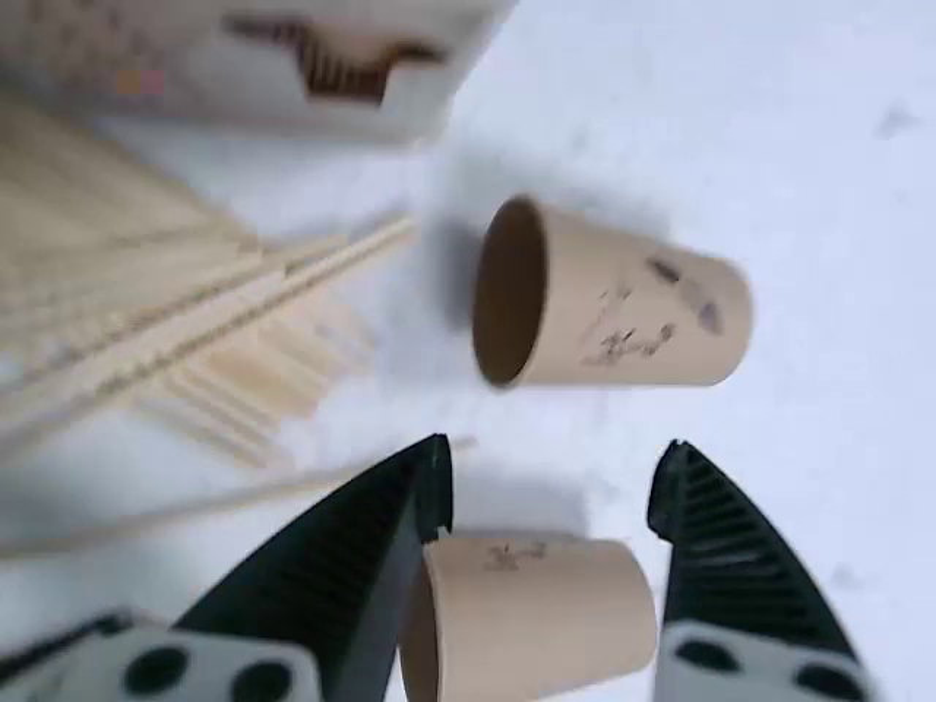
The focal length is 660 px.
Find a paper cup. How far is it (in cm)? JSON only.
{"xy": [587, 303], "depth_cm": 20.5}
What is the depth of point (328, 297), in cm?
26.0
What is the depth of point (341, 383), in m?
0.27
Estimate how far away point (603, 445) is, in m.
0.29
